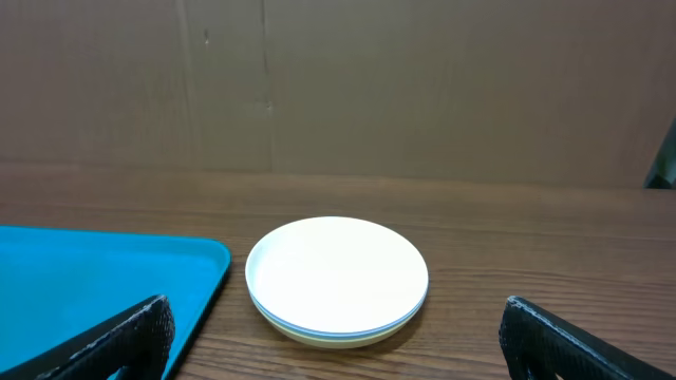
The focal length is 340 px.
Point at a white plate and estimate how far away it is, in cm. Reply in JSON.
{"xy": [336, 270], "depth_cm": 37.8}
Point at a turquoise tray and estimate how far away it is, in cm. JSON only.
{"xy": [78, 274], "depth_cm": 37.2}
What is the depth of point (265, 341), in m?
0.300
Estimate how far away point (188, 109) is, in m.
0.608
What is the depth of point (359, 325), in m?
0.307
